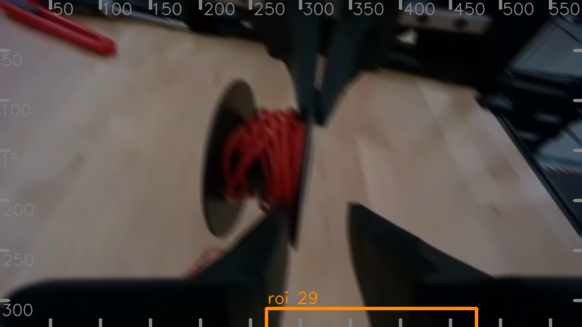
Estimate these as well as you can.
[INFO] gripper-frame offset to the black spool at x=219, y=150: left by 1.6 inches, then up by 0.8 inches, then forward by 0.9 inches
